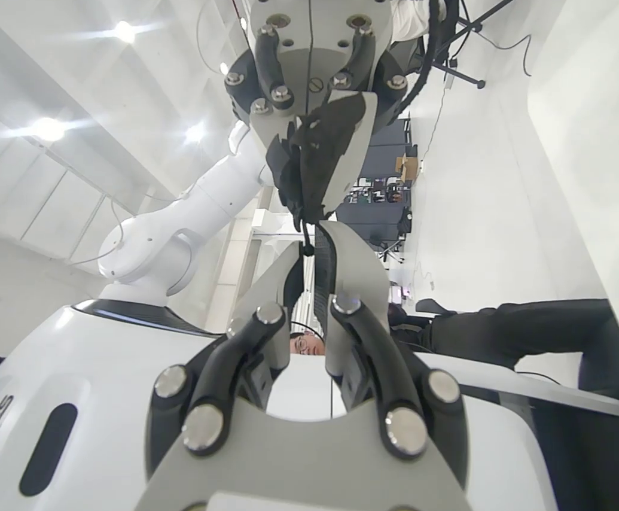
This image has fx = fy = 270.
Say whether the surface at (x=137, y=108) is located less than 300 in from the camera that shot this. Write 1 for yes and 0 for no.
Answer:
1
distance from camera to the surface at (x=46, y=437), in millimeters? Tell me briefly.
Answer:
The z-distance from the camera to the surface at (x=46, y=437) is 262 mm.
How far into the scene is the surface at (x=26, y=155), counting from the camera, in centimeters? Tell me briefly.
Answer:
The distance from the camera to the surface at (x=26, y=155) is 314.5 cm.
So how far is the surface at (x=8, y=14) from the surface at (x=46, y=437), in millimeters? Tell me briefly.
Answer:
Between the surface at (x=8, y=14) and the surface at (x=46, y=437), the distance is 4445 mm.
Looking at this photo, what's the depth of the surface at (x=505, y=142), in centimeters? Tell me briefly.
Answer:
Relative to the camera, the surface at (x=505, y=142) sits at a depth of 170.2 cm.
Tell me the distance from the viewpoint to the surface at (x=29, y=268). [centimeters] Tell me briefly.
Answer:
The distance between the lens and the surface at (x=29, y=268) is 348.4 cm.
